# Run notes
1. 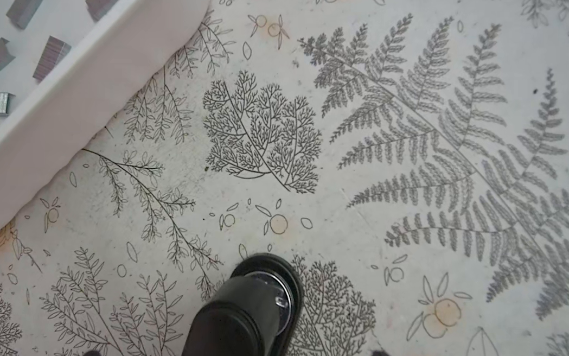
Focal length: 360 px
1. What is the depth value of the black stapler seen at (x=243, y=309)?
12.6 cm.
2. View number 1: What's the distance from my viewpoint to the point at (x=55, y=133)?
16.4 cm.
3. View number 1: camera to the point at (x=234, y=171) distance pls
19.0 cm.
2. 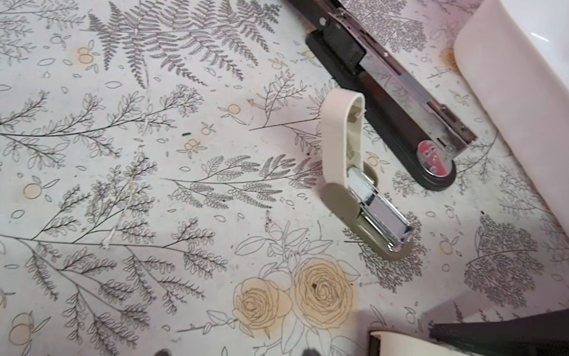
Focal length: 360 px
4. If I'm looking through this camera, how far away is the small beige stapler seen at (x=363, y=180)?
24.2 cm.
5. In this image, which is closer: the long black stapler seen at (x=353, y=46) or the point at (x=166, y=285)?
The point at (x=166, y=285).
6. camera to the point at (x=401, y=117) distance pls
29.1 cm.
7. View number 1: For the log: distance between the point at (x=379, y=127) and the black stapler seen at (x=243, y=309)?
10.4 cm.
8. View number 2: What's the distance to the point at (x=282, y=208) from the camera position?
23.8 cm.
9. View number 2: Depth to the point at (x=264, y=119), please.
26.1 cm.
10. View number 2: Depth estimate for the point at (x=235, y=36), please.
28.4 cm.
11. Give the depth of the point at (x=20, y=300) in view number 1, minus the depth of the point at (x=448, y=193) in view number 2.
-8.8 cm.
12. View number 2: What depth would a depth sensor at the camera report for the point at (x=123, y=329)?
18.0 cm.
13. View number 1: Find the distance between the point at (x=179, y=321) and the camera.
18.8 cm.
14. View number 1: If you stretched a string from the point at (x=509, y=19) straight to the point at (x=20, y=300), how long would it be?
29.4 cm.
